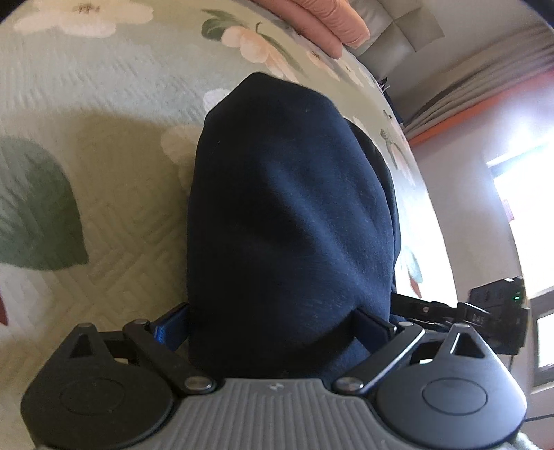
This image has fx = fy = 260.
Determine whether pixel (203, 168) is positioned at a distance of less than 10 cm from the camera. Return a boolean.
False
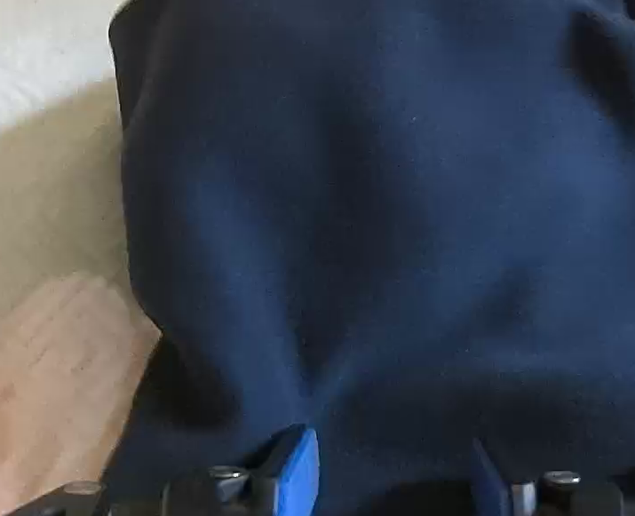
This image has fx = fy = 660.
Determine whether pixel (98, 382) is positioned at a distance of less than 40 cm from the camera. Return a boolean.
True
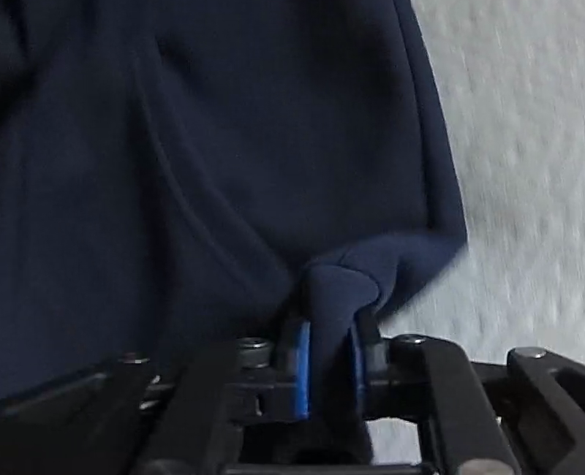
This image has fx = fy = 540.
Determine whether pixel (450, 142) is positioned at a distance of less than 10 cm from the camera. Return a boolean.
False
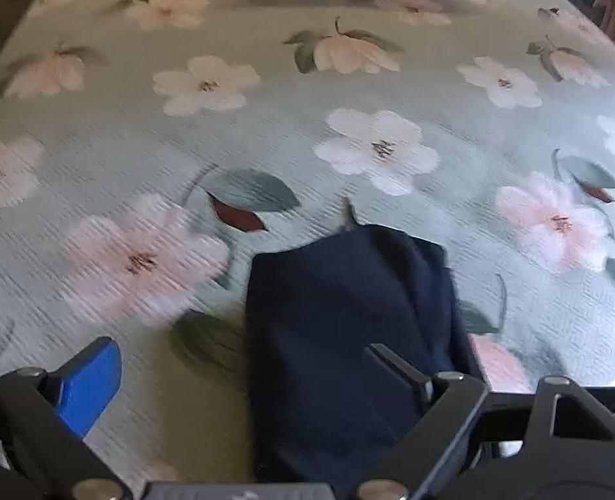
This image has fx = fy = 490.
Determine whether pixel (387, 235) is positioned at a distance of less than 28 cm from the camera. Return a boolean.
False
